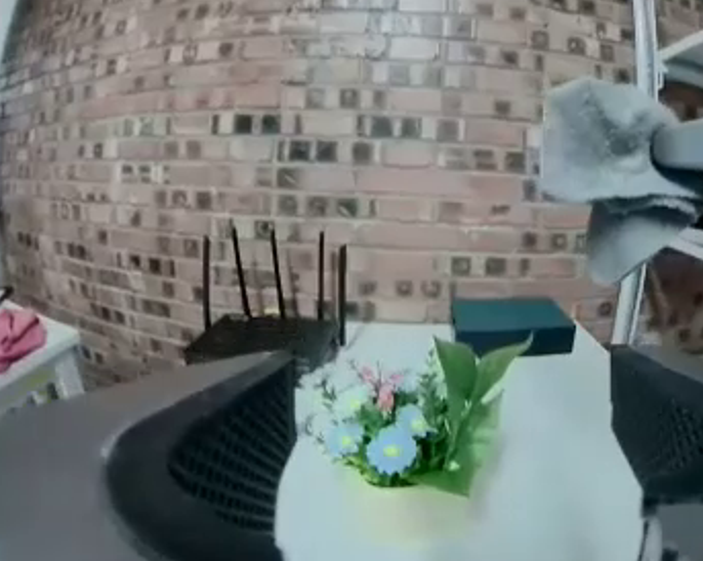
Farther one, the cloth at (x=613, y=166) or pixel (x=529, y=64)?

Pixel (x=529, y=64).

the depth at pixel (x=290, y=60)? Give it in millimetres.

About 611 millimetres.

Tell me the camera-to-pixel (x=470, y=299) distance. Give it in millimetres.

About 671 millimetres.

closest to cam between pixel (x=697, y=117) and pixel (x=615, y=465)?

Pixel (x=615, y=465).

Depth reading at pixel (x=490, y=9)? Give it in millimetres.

About 464 millimetres.

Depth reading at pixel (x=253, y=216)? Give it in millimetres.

About 737 millimetres.

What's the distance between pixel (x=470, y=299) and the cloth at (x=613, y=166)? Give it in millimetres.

About 567 millimetres.

